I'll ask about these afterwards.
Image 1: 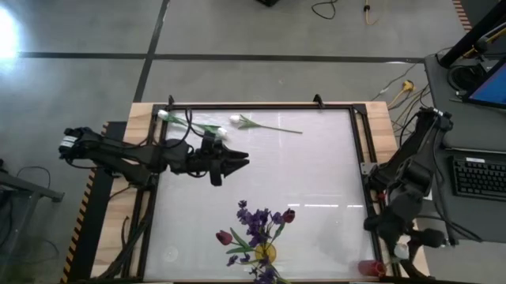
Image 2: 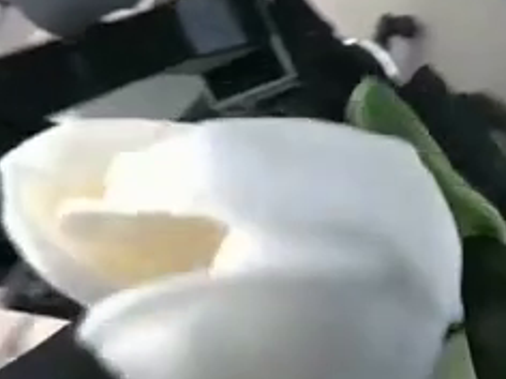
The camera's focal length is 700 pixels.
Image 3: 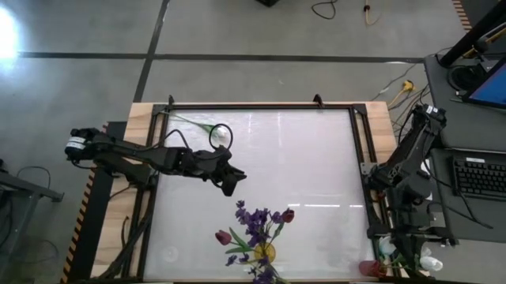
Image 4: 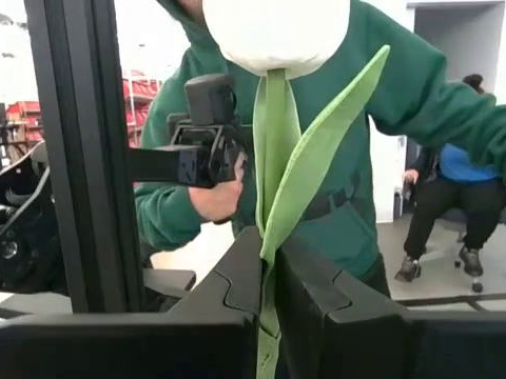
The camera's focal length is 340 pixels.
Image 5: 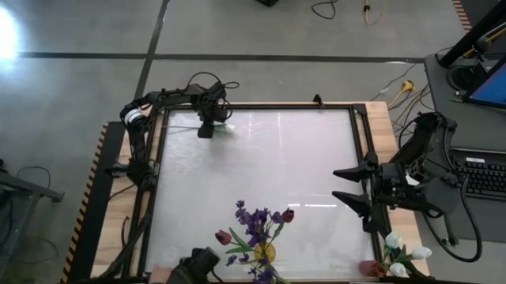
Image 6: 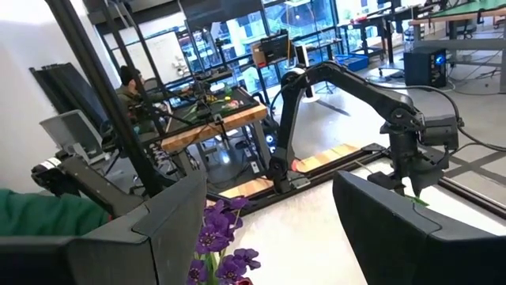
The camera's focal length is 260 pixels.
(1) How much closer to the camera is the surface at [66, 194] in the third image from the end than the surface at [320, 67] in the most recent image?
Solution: 493 millimetres.
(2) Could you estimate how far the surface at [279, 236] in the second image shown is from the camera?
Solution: About 70 millimetres.
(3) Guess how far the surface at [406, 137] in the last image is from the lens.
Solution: About 574 millimetres.
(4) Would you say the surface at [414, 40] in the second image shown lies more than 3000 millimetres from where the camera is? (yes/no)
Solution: No.
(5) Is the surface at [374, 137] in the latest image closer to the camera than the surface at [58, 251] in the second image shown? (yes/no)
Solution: No.
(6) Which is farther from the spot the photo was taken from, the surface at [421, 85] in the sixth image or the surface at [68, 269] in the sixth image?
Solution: The surface at [421, 85] in the sixth image.
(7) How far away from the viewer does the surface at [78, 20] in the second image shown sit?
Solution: About 1370 millimetres.
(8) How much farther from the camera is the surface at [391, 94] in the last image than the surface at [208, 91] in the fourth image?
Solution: 198 millimetres.
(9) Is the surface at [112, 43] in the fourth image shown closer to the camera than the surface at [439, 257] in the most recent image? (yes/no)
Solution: No.
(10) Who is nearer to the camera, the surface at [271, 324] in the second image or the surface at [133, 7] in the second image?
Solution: The surface at [271, 324] in the second image.
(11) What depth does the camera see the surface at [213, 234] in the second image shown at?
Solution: About 71 millimetres.
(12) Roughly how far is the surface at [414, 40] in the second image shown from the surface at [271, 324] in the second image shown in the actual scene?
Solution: About 1651 millimetres.
